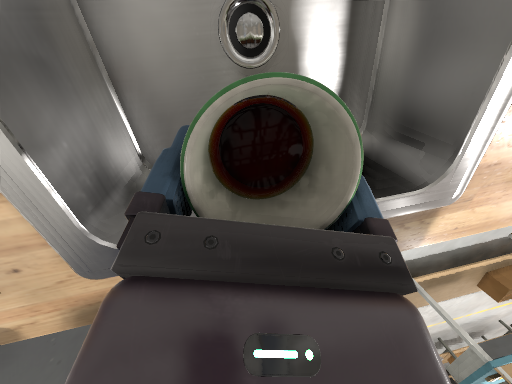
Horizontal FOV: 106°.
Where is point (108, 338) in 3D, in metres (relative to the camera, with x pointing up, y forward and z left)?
(-0.033, 0.044, 0.033)

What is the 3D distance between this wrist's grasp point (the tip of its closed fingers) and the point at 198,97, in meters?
0.248

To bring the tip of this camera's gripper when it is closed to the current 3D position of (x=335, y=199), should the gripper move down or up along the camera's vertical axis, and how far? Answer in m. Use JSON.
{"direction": "down", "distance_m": 0.025}

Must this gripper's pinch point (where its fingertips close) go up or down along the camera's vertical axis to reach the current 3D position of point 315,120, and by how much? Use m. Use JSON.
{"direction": "up", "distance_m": 0.019}

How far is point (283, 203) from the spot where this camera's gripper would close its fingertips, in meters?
0.033

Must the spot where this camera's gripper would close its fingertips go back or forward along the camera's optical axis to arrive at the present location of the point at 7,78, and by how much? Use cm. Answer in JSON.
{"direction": "forward", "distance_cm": 2.9}

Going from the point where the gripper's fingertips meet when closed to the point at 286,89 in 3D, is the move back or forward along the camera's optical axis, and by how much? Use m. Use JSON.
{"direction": "back", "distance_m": 0.047}

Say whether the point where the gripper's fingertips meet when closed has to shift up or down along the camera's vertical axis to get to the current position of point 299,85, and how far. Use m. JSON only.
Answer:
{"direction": "up", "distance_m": 0.018}

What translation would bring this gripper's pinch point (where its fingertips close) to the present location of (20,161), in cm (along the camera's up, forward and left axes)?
(0.5, 3.5, 20.4)

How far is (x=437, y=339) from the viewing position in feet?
12.153

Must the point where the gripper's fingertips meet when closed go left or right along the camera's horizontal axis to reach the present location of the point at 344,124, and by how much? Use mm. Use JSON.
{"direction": "right", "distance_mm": 32}

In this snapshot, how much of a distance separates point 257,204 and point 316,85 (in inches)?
3.34

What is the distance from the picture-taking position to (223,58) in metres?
0.296

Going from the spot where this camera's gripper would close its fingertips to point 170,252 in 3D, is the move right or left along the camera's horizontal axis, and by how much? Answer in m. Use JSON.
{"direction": "left", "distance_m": 0.030}

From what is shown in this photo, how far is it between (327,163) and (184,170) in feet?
0.256

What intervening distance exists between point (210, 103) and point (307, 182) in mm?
84

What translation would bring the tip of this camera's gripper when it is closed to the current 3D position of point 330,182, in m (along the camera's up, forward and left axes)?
(-0.016, -0.023, -0.036)

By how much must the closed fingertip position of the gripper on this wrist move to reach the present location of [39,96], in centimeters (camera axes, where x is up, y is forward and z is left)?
(6.9, 5.4, 20.8)

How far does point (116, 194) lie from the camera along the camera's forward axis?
268 millimetres

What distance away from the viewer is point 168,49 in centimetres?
27.9
